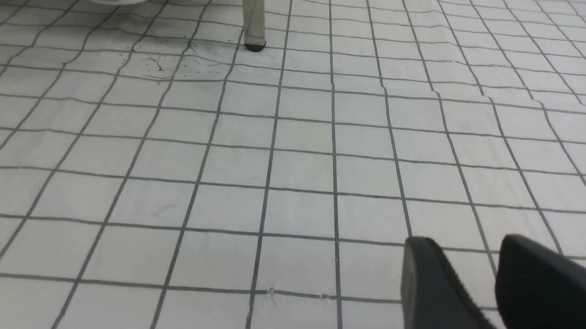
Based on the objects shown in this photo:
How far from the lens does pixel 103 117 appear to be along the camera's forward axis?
12.93 inches

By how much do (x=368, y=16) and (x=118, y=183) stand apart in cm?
35.1

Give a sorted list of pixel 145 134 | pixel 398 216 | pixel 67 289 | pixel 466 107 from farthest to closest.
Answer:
pixel 466 107 → pixel 145 134 → pixel 398 216 → pixel 67 289

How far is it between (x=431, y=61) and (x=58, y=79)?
0.35 m

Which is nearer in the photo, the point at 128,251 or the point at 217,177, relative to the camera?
the point at 128,251

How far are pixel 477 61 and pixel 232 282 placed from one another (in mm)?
348

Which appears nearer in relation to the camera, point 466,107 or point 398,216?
point 398,216

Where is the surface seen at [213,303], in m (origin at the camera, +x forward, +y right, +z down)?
(0.226, -0.048, 0.072)

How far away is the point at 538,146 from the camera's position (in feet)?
1.12

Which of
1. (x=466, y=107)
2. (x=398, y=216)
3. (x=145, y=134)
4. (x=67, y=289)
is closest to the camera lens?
(x=67, y=289)

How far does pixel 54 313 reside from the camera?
0.22m

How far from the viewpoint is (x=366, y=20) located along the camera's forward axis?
0.49 m

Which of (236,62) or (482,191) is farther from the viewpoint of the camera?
(236,62)

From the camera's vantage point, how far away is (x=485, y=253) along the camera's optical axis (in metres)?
0.26

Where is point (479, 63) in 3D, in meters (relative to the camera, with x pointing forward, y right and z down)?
(0.433, 0.184, -0.113)

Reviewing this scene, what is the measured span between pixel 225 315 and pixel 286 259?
0.157ft

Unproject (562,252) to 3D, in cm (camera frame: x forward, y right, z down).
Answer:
(26.7, 16.7, 5.2)

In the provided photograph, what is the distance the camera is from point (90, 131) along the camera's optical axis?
316mm

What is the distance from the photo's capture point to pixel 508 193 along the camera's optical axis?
0.30m

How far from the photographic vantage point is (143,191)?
280mm

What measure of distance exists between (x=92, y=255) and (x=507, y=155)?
305 millimetres

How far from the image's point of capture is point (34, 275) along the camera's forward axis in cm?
23.1

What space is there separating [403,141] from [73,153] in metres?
0.25
